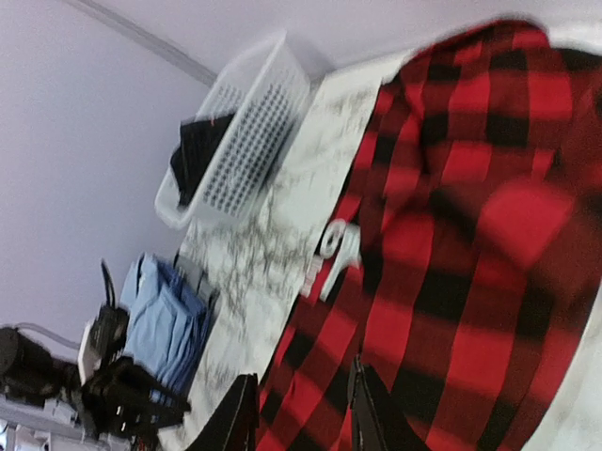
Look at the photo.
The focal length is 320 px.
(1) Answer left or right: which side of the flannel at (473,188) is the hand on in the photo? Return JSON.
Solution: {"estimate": "left"}
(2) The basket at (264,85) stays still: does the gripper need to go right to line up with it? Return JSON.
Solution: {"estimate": false}
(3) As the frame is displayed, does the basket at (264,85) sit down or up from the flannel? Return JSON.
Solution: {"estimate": "up"}
